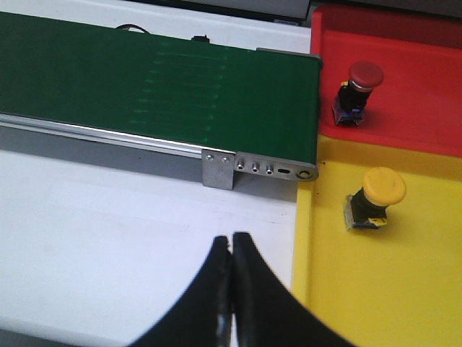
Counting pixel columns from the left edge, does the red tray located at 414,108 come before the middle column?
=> no
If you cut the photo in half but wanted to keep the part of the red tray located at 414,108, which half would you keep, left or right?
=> right
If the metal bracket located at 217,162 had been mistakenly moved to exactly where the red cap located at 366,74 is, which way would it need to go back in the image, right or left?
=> left
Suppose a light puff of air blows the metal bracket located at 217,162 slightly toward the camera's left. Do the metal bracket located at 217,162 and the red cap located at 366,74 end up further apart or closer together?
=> further apart
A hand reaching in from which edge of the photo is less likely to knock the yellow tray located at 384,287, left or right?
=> left
